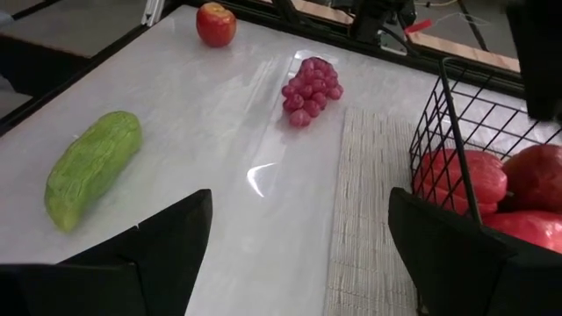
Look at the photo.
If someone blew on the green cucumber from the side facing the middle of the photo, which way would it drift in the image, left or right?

Left

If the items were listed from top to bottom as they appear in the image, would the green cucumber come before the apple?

No

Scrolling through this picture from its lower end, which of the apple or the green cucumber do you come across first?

The green cucumber

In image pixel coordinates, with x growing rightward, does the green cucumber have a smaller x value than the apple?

Yes

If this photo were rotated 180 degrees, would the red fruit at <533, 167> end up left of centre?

Yes

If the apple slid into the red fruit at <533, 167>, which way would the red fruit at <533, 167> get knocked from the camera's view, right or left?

Right

